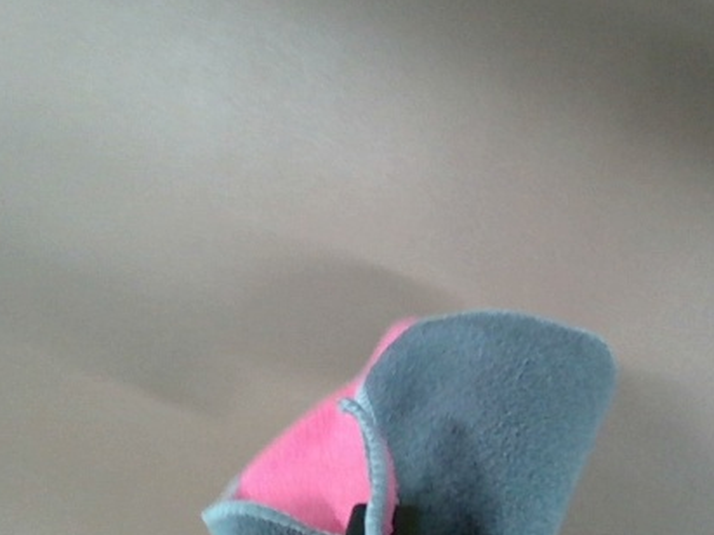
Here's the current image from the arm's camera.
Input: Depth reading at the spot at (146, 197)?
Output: 17.1 inches
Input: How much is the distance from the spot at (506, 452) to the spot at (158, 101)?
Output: 12.8 inches
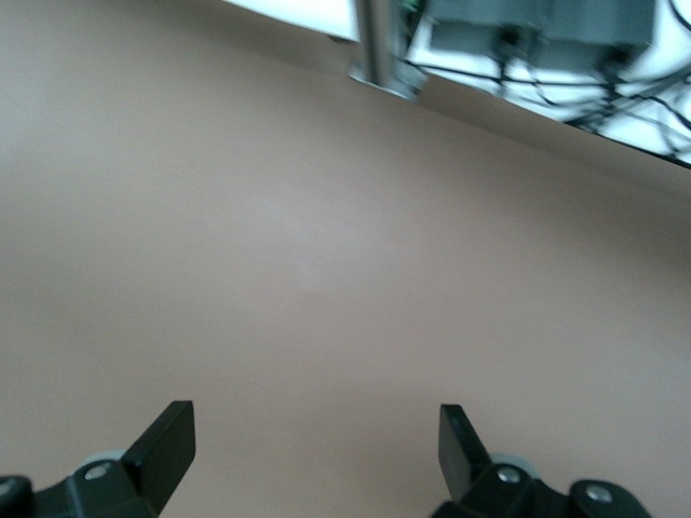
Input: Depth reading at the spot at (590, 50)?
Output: 17.7 inches
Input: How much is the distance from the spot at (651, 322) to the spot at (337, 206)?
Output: 14.5 inches
